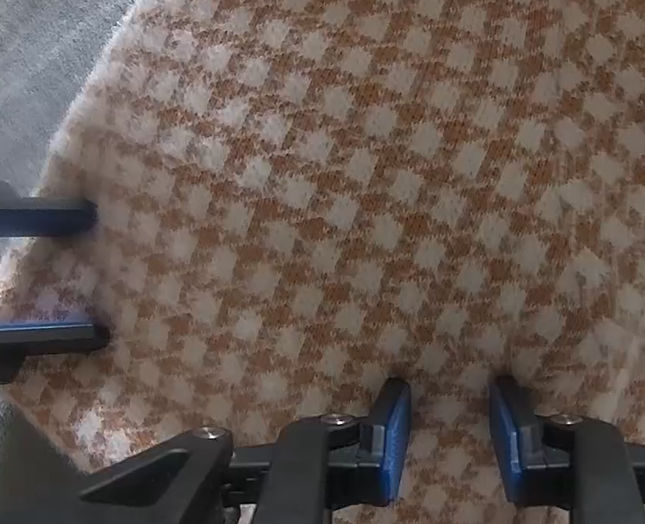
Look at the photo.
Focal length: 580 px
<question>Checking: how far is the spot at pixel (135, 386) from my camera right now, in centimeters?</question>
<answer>about 15.7 centimeters</answer>
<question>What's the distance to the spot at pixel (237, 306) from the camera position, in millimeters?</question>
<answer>about 150 millimeters</answer>
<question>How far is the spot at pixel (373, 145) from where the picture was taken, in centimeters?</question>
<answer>about 13.4 centimeters</answer>
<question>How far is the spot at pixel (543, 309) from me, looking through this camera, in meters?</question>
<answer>about 0.131 meters</answer>
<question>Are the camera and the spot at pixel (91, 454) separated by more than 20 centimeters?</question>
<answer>nope</answer>
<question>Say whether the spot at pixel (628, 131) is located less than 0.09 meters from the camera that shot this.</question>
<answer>nope</answer>
